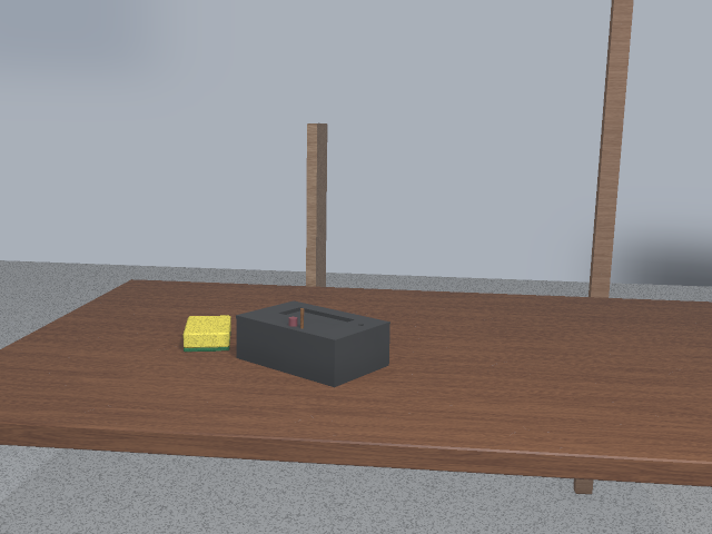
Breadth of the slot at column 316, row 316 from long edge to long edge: 4.9 centimeters
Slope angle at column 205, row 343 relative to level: 89 deg
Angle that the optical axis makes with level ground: 11 deg
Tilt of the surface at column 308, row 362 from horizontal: 90 deg
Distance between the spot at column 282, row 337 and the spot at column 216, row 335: 14.8 centimeters
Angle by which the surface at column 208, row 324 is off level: 0 deg
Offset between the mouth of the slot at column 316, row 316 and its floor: 0.6 centimeters
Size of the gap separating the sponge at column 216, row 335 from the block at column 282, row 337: 3.7 centimeters
